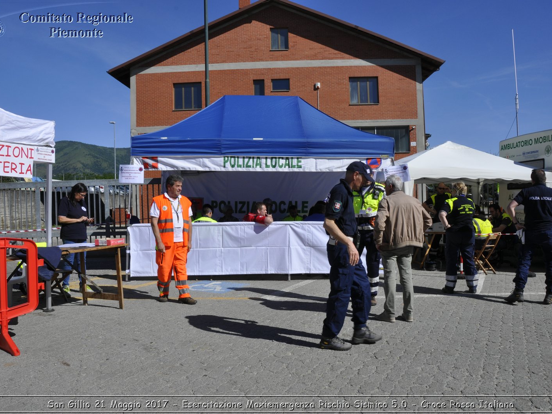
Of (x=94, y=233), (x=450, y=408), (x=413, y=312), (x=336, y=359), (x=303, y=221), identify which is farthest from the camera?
(x=94, y=233)

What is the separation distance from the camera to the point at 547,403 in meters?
3.47

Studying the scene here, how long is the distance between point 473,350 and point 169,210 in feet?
14.9

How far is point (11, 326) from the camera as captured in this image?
564cm

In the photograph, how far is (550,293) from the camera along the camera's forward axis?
6.74m

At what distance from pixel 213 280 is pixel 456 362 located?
5587 millimetres

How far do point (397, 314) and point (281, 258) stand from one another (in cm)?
313

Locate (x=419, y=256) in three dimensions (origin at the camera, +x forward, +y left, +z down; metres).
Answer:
(11.13, -3.50, 1.20)

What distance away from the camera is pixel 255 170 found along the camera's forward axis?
9.23 m

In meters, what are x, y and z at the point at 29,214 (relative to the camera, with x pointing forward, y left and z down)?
(13.11, 7.02, 0.20)

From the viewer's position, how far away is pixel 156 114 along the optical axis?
26.9 metres

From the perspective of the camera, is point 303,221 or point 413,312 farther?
point 303,221

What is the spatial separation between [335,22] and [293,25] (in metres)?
2.44

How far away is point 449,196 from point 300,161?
3139mm

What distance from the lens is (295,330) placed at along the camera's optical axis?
5.47m

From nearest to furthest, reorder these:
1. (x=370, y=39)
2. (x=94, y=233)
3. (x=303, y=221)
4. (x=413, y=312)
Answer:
1. (x=413, y=312)
2. (x=303, y=221)
3. (x=94, y=233)
4. (x=370, y=39)

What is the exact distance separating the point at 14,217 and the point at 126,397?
36.7ft

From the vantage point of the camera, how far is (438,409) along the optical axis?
11.1ft

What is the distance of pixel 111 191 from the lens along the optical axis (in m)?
14.2

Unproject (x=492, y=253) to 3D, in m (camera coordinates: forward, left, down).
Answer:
(10.41, -4.95, 1.07)

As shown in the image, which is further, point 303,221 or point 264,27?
point 264,27

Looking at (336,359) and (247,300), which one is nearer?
(336,359)

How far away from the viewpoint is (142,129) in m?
26.9
